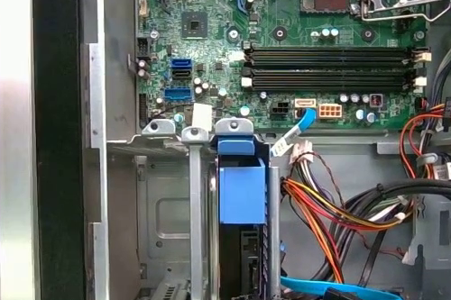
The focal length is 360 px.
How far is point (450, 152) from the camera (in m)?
0.27
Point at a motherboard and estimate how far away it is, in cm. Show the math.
Location: (261, 40)
Endpoints: (137, 45), (424, 45)
Size in the image = 424 - 137 = 287 px
Physical size ≈ 24.2 cm
Depth = focal length * physical size / size in the image = 360 * 24.2 / 287 = 30.4 cm
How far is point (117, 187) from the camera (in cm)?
25.2
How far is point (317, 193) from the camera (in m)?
0.27
